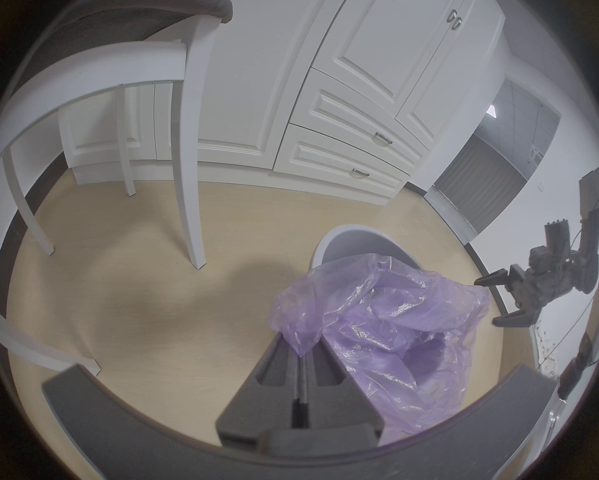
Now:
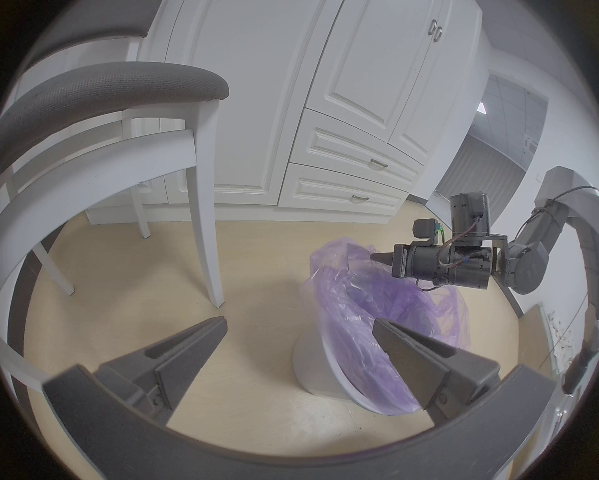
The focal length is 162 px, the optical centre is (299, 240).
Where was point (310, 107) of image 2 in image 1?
[317, 67]
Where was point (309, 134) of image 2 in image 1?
[313, 96]
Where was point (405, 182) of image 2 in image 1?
[408, 164]
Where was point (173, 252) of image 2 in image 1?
[157, 210]
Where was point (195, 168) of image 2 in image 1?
[182, 83]
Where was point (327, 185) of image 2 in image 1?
[327, 154]
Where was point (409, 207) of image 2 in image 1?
[407, 196]
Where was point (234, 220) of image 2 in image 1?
[225, 182]
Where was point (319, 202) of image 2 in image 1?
[317, 171]
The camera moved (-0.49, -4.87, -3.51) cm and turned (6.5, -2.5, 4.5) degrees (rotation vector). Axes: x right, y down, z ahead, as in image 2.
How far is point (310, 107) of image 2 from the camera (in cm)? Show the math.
In image 1: (317, 67)
Lens distortion: too large to triangulate
Depth ≈ 39.9 cm
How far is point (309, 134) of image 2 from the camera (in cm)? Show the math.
In image 1: (313, 96)
Lens distortion: too large to triangulate
Depth ≈ 46.4 cm
